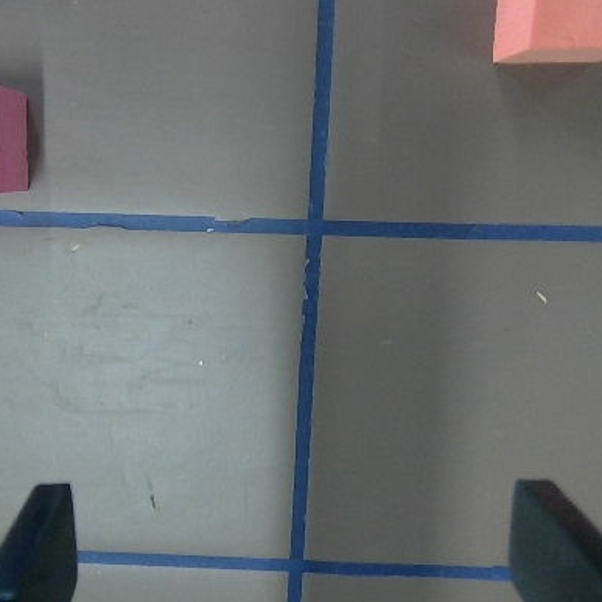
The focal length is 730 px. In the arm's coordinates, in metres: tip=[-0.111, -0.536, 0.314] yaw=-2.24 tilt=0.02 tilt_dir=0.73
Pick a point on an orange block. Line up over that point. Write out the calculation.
Orange block: at (571, 0)
Going straight down, the gripper lands at: (277, 277)
Gap right in the picture ~ 0.151 m
Gap up in the picture ~ 0.150 m
Picture right, in the arm's axes = (cos(yaw), sin(yaw)) = (cos(-2.24), sin(-2.24)) = (-0.620, -0.784)
Picture up, in the arm's axes = (-sin(yaw), cos(yaw)) = (0.784, -0.620)
Move = gap right * picture right + gap up * picture up = 0.151 * (-0.620, -0.784) + 0.150 * (0.784, -0.620) = (0.024, -0.211) m
Goal = tip + move = (-0.111, -0.536) + (0.024, -0.211) = (-0.087, -0.747) m
Distance to move = sqrt(0.024**2 + (-0.211)**2) = 0.212 m
Lined up before moving (within 0.02 m)? 0.212 >= 0.02, so no
